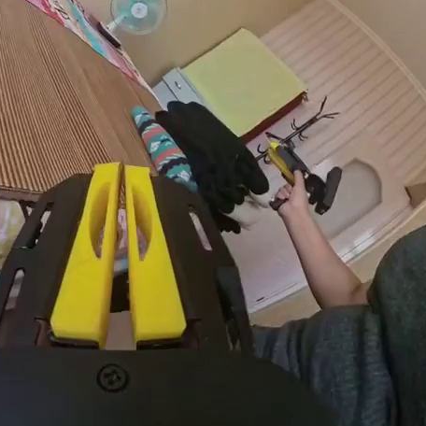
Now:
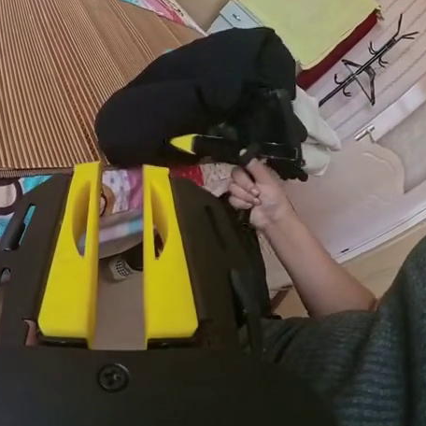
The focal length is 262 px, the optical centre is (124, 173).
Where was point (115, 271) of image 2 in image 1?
hidden
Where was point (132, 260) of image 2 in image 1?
hidden
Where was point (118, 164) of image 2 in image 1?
hidden
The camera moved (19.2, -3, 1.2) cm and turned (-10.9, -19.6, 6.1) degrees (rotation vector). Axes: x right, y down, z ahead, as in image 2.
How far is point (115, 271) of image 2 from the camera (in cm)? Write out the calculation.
In image 1: hidden, so can't triangulate
Estimated depth ≈ 107.0 cm
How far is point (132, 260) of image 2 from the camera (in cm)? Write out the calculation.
In image 1: hidden, so can't triangulate
Estimated depth ≈ 103.3 cm
